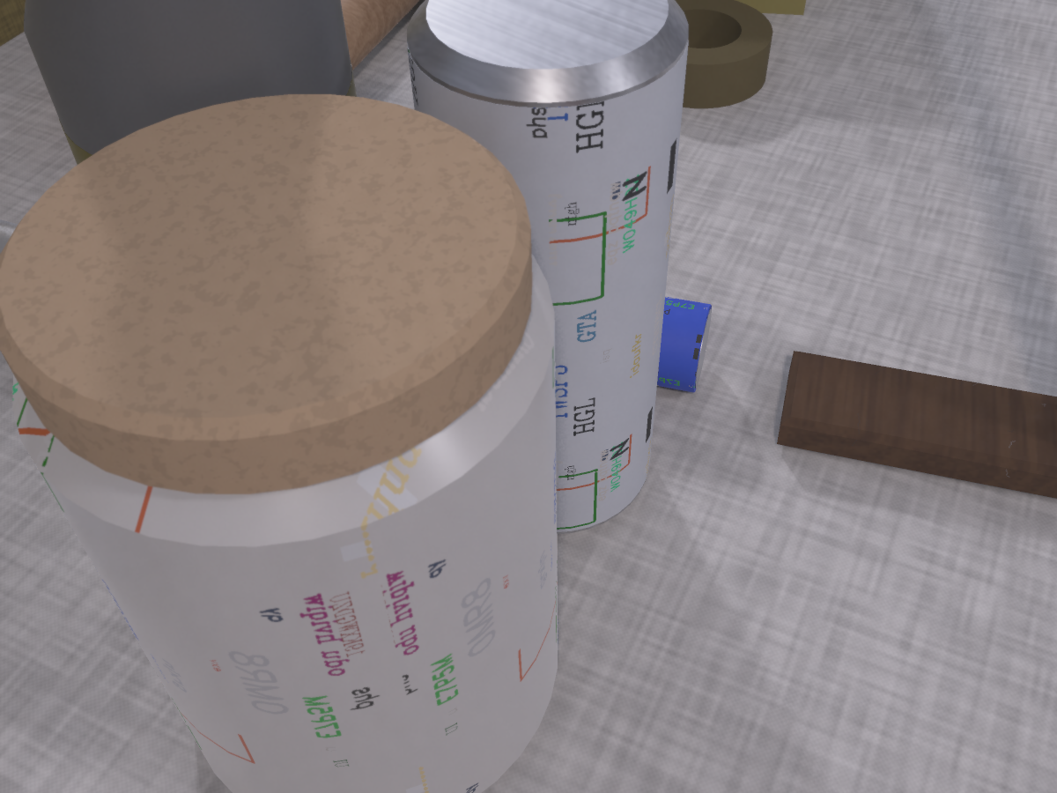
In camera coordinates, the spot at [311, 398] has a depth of 13.3 centimeters.
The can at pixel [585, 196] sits 19.5 centimeters from the camera.
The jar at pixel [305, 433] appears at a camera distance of 13.3 centimeters.
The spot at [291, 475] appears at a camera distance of 13.8 centimeters.
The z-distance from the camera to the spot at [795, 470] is 28.9 centimeters.
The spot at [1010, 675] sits 24.6 centimeters from the camera.
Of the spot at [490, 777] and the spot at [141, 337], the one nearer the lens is the spot at [141, 337].
